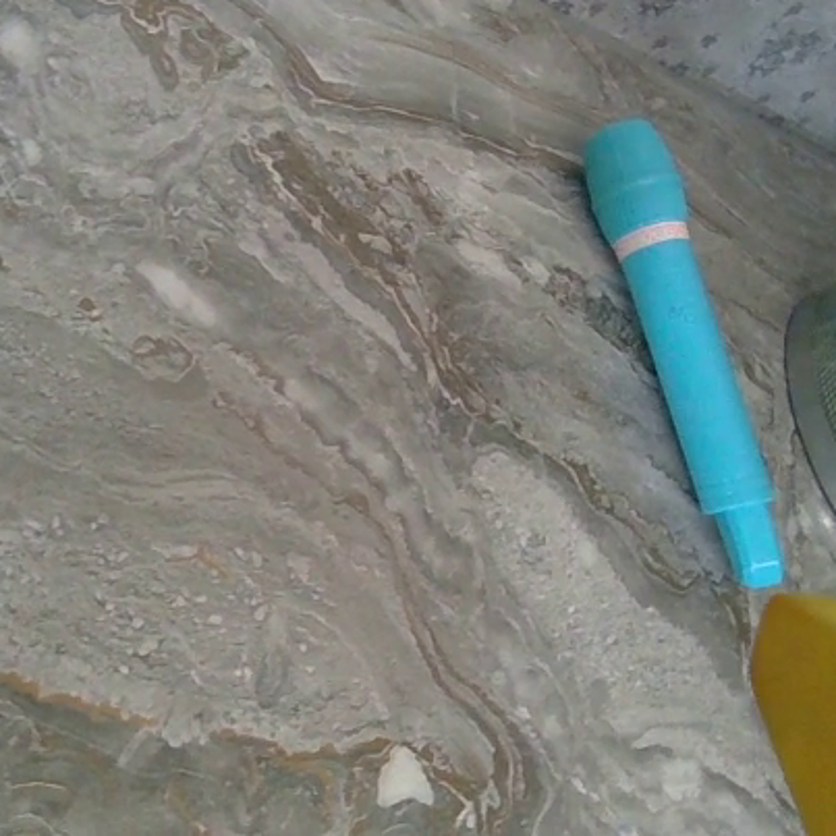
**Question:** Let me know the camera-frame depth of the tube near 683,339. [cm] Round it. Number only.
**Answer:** 40

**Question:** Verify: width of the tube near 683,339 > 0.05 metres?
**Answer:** No

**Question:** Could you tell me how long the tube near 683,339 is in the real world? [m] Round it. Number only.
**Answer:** 0.23

